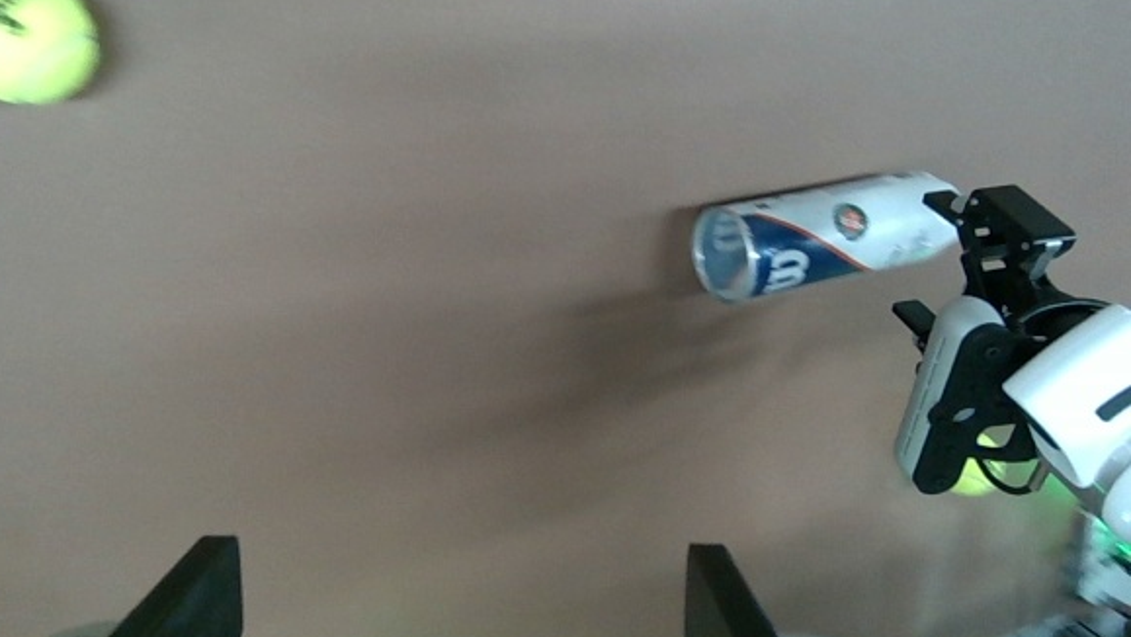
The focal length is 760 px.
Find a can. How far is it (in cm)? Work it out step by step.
Location: (760, 247)
Edge pixels: (816, 188), (833, 278)
Apparent size = √((833 - 816)² + (278 - 188)²) = 92 px
Physical size ≈ 7.1 cm
Depth = focal length × physical size / apparent size = 760 × 7.1 / 92 = 58.7 cm
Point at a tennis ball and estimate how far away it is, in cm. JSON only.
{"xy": [8, 28], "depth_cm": 35.7}
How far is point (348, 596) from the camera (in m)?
0.606
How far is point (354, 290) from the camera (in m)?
0.524
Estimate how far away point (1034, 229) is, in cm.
46.2
